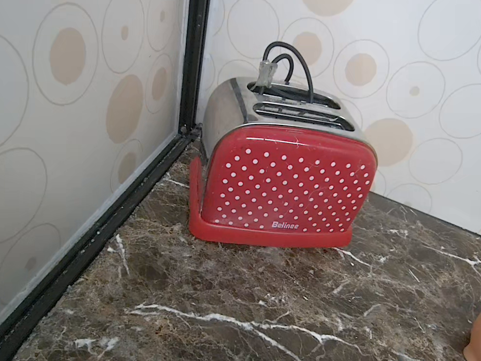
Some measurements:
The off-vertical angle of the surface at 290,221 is 1°.
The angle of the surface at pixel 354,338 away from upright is 90°.
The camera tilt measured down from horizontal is 37°.
